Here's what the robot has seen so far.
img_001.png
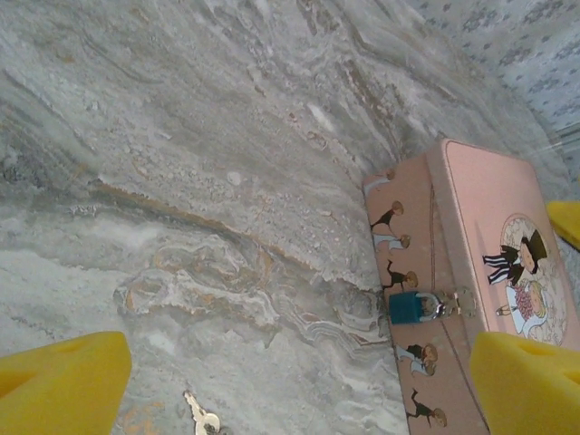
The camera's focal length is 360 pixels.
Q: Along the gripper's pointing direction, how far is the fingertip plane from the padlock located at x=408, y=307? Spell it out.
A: Six inches.
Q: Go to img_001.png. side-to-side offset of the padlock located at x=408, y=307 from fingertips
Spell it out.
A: Right three inches.
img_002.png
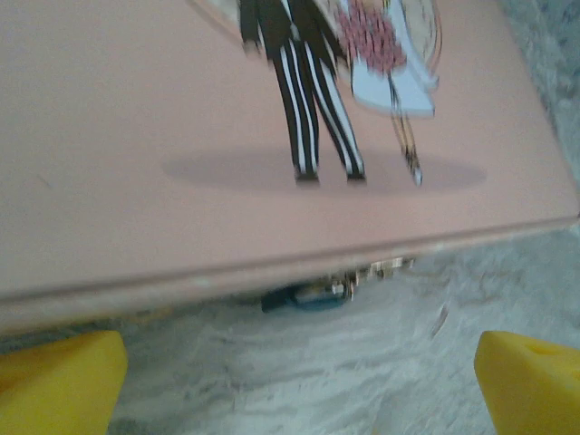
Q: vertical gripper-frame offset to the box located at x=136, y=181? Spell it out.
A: Up two inches.
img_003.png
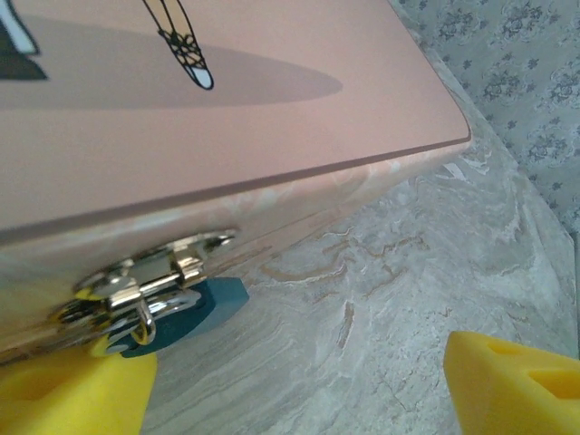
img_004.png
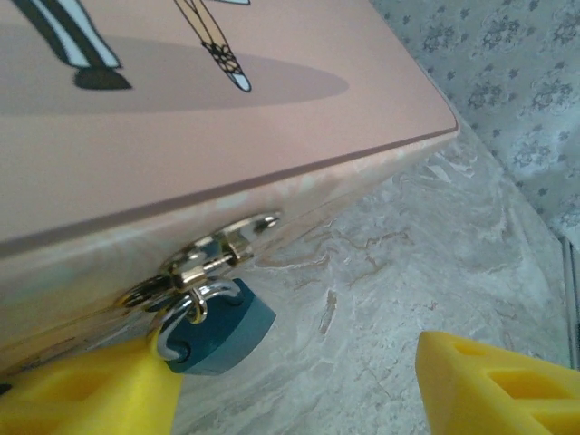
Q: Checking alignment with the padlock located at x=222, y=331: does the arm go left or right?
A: Left.
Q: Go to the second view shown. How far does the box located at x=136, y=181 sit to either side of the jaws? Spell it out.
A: Left one inch.
